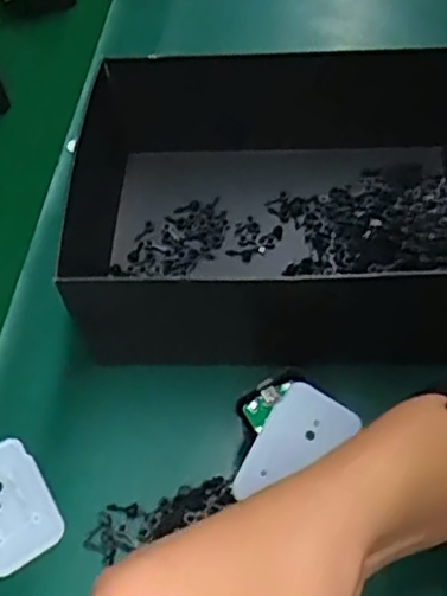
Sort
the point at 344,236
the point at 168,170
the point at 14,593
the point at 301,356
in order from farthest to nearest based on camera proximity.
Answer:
the point at 168,170 > the point at 344,236 > the point at 301,356 > the point at 14,593

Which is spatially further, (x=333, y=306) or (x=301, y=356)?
(x=301, y=356)

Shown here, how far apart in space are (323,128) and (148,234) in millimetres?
147

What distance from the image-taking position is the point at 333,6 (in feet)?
2.250

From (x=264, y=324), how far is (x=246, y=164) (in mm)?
178

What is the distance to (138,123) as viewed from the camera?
1.740 feet

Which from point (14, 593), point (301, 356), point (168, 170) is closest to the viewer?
point (14, 593)

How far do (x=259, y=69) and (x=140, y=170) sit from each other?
4.42 inches

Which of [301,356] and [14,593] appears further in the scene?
[301,356]

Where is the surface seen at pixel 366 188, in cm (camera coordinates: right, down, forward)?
(9.8, -7.5, 50.0)

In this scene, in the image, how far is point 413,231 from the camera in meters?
0.467

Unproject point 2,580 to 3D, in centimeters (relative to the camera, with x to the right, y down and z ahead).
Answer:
(-11.0, 14.0, 37.2)

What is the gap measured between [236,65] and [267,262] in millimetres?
130

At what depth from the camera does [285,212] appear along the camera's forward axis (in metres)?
0.499

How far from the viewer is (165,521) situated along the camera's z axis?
381 mm

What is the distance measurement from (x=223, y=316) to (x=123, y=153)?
20.5cm

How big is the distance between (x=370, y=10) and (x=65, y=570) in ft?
1.817

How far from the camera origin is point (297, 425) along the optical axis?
372 millimetres

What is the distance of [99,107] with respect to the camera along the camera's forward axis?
0.503m

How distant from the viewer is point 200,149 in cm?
54.2

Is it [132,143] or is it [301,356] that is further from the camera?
[132,143]

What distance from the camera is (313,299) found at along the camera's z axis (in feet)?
1.231

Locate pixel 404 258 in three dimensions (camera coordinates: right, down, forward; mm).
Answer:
(110, -24, 441)
